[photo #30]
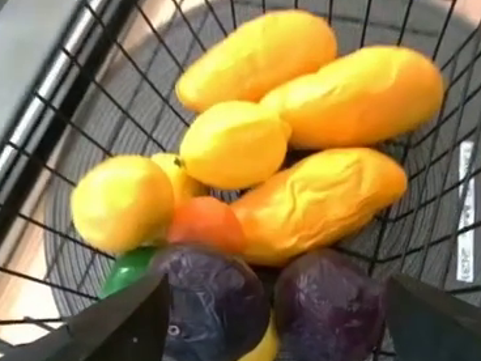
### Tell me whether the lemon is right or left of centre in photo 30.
left

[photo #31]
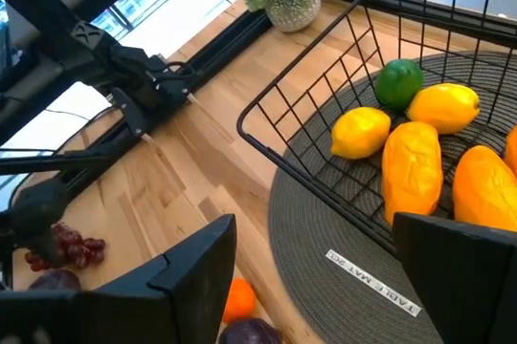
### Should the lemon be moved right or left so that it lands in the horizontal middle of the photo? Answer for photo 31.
left

